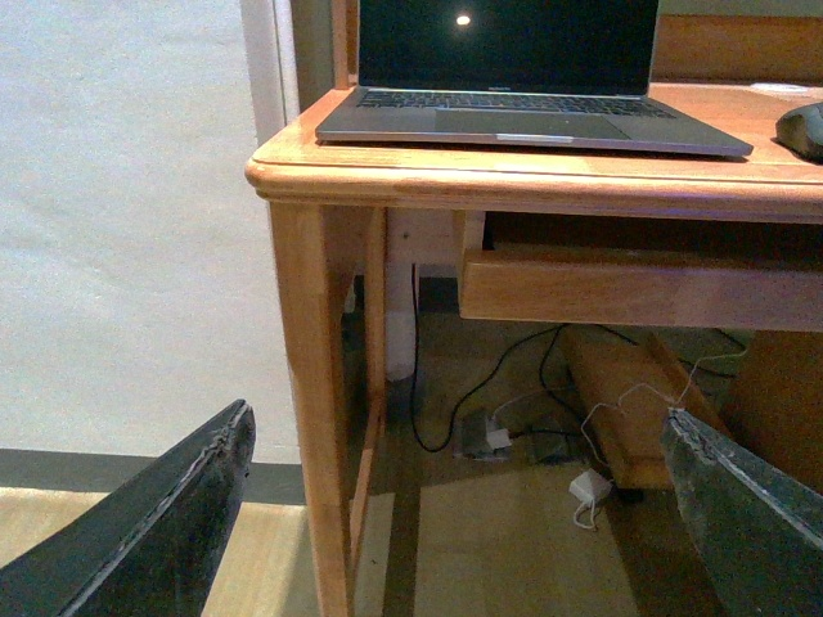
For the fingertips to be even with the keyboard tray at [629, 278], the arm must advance 23.6 cm.
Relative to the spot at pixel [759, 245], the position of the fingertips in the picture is lower.
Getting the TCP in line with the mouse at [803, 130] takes 27.6 cm to the right and 0.2 cm up.
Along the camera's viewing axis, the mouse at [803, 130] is 36.8 cm out.
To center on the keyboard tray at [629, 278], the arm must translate right.
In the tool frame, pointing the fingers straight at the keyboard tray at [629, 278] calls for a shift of 14.0 cm to the right and 8.2 cm down.
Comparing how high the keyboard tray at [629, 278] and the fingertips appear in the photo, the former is higher.
